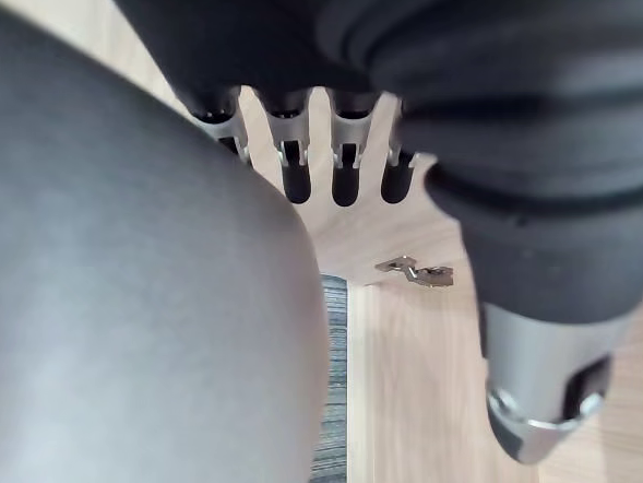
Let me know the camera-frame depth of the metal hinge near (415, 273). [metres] I'd estimate 0.391 metres.
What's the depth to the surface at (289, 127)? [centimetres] It's about 12.9 centimetres away.
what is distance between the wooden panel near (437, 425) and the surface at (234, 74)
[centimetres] Roughly 54.1 centimetres in a straight line.
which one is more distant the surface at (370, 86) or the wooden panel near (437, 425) The more distant is the wooden panel near (437, 425).
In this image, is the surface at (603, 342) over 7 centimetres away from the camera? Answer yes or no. no
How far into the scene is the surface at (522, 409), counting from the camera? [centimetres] It's roughly 5.2 centimetres from the lens.
